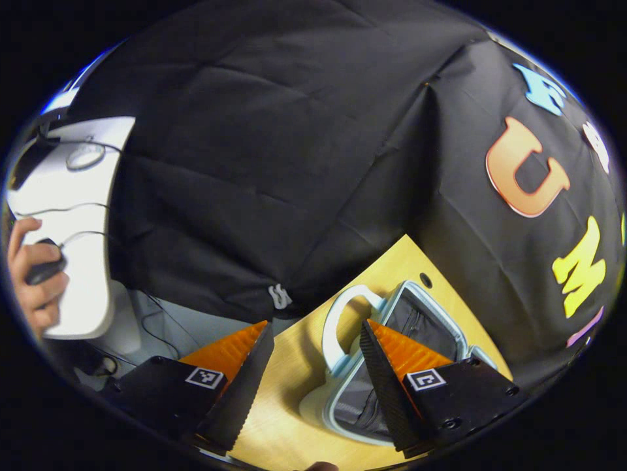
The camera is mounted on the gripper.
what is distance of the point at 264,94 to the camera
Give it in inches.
17.0 in
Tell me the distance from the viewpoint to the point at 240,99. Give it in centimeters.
42.8 cm
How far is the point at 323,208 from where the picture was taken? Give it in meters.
0.681 m
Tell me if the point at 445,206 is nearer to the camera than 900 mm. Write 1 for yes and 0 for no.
1
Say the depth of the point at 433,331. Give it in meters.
0.267 m
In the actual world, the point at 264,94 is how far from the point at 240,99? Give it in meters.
0.067 m
